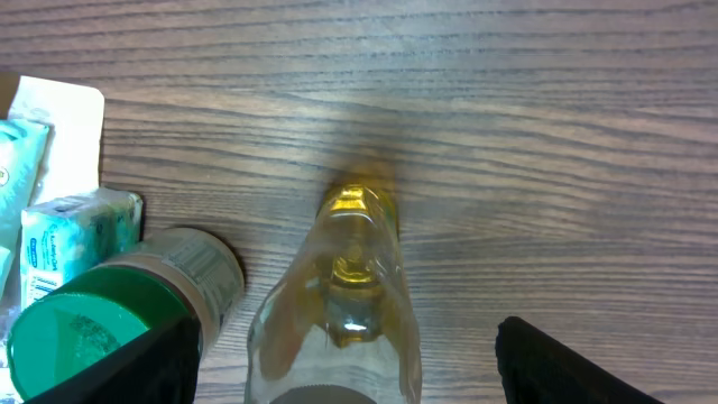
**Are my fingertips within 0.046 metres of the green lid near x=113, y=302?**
no

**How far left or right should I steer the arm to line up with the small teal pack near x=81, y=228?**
12.7 centimetres to the left.

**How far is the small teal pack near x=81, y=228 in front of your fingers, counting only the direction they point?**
About 7.3 centimetres.

